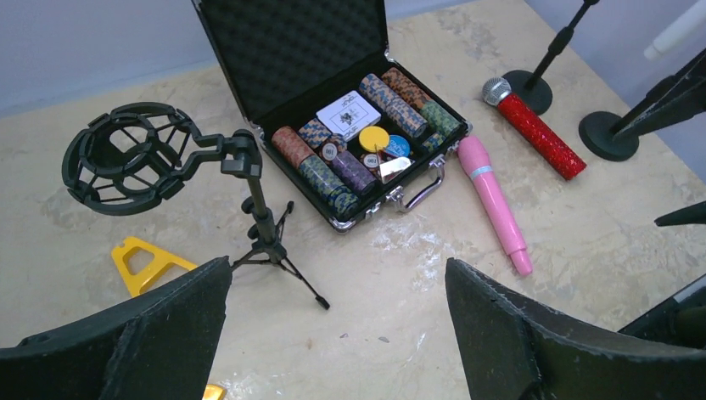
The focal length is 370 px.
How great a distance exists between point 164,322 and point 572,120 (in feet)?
2.59

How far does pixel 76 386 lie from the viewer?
0.212ft

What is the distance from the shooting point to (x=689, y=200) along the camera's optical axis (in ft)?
2.08

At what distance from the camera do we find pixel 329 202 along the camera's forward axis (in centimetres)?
53.0

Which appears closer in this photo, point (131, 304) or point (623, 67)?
point (131, 304)

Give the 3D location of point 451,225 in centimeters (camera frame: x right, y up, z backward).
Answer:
(15.5, -4.0, -56.9)

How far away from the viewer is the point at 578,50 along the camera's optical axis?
798 millimetres

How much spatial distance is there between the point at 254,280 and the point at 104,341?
448mm

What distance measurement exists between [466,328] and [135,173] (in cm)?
24.1

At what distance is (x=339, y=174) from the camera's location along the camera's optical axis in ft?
1.82

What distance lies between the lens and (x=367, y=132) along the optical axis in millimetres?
605

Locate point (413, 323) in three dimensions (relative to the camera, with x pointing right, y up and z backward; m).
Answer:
(0.083, -0.168, -0.496)

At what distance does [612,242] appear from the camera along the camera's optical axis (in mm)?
582

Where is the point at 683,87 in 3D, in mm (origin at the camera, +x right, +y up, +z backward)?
(295, 101, -319)

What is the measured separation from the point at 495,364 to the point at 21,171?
0.70m

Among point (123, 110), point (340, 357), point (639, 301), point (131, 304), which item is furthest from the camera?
point (639, 301)

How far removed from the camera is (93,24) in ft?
1.85

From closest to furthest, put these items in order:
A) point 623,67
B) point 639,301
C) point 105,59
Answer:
point 639,301, point 105,59, point 623,67

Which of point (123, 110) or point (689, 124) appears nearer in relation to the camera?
point (123, 110)

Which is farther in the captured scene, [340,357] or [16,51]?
[16,51]

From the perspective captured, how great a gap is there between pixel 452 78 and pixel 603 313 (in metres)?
0.48

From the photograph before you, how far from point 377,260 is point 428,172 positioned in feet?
0.58

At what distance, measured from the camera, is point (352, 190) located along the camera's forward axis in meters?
0.55
